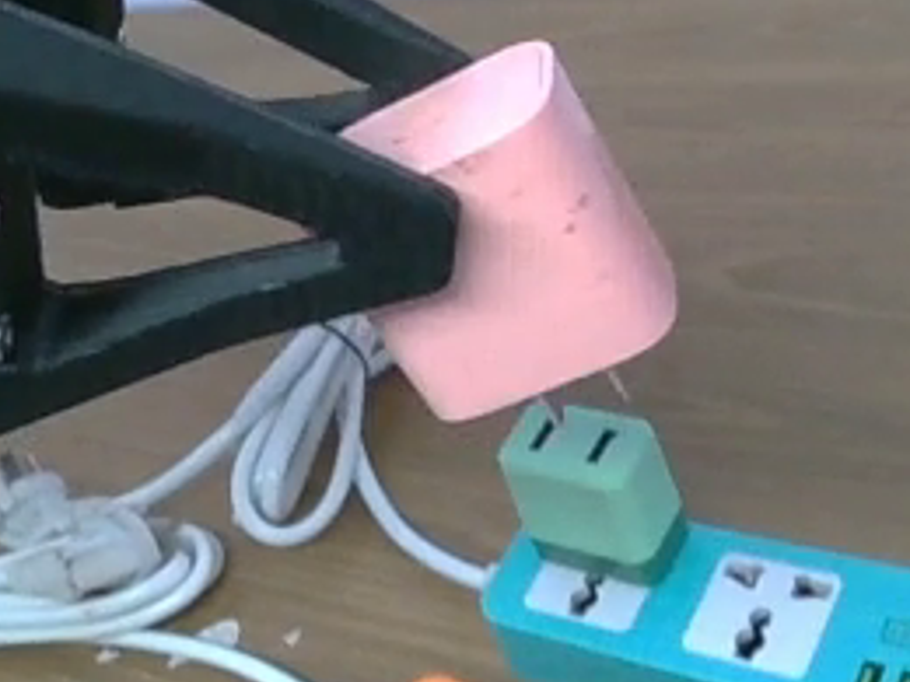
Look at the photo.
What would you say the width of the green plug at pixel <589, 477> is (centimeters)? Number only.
5.0
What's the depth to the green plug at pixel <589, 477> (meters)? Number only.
0.363
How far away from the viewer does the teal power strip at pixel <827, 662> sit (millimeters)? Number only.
346
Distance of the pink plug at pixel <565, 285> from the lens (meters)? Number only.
0.195
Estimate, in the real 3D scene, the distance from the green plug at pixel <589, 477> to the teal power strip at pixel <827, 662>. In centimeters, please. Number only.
7.5
